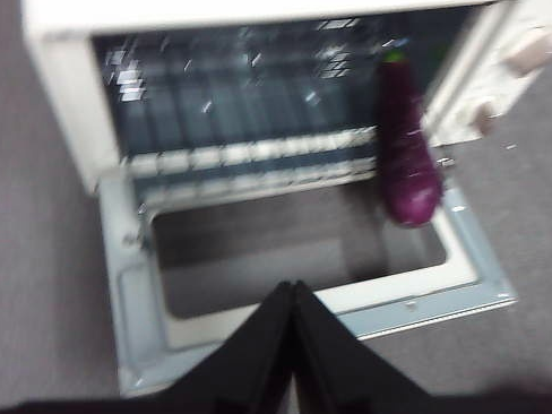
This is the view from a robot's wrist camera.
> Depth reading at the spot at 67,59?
Depth: 275mm.
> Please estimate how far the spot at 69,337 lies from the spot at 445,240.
Somewhere around 300mm.
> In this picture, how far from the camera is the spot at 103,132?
345mm or so.
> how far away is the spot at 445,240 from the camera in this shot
Somewhere near 412mm.
